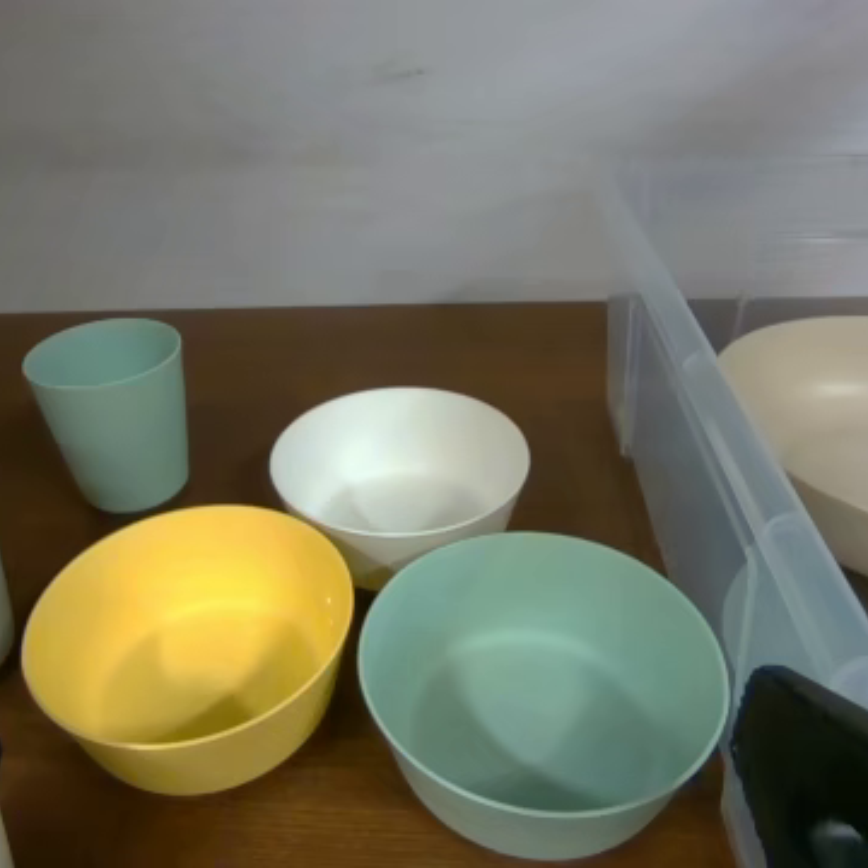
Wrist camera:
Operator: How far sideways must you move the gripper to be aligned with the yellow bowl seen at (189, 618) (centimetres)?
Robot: It's 7.3 cm to the left.
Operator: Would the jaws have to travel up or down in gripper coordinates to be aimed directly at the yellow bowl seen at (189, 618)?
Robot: The gripper should go down.
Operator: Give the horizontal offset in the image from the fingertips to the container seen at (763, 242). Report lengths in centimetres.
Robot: Should be 21.7 cm to the right.
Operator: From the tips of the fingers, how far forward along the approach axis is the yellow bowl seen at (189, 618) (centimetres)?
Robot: Around 17.9 cm to go.
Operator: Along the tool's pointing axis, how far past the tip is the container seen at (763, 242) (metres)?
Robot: Close to 0.366 m.
